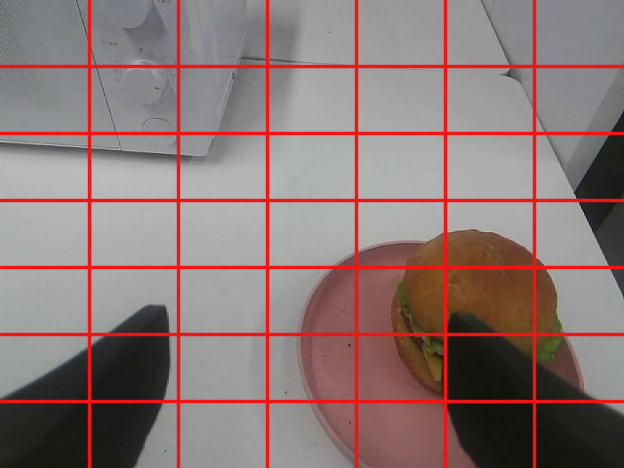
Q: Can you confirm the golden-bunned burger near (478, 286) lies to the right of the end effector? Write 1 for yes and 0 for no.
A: 1
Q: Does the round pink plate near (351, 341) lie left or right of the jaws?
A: right
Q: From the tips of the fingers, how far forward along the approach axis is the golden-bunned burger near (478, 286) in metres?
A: 0.178 meters
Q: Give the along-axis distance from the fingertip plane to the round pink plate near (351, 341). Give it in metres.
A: 0.237 meters
